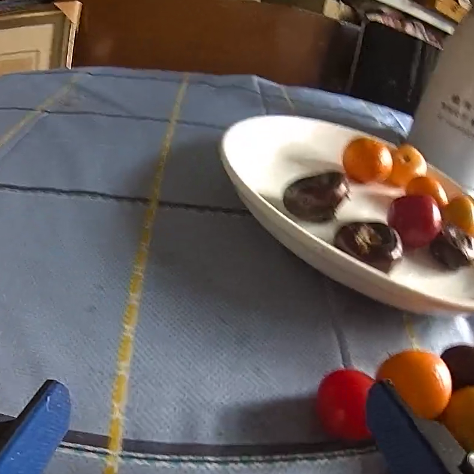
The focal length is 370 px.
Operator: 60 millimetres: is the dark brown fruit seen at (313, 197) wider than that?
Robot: No.
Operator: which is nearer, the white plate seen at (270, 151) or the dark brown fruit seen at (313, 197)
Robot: The closer one is the dark brown fruit.
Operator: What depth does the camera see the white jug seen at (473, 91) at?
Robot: Maybe 33.2 centimetres.
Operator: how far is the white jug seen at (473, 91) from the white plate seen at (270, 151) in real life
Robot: ~30.5 centimetres
